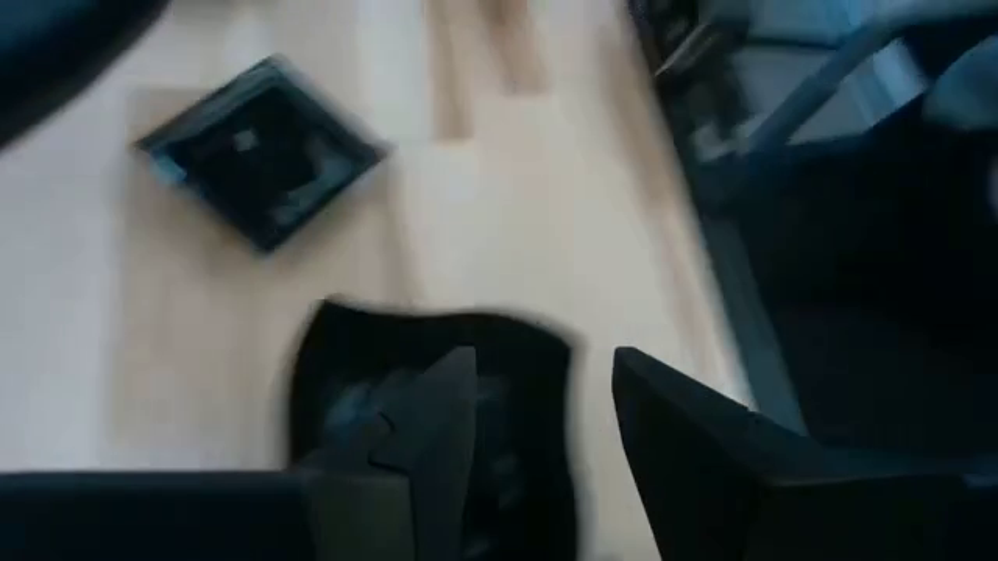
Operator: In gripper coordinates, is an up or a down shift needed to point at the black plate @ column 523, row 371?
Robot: down
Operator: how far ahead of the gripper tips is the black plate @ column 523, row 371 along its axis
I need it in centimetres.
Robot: 5.0 cm
